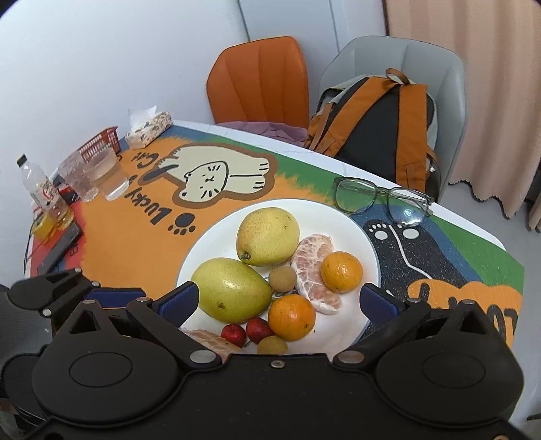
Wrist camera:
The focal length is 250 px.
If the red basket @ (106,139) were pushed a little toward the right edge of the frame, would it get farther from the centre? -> no
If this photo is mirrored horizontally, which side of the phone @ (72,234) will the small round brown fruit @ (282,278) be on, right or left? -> left
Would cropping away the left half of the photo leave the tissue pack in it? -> no
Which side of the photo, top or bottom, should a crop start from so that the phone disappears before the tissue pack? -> bottom
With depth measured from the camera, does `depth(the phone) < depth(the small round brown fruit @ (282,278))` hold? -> no
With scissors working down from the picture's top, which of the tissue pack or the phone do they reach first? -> the tissue pack
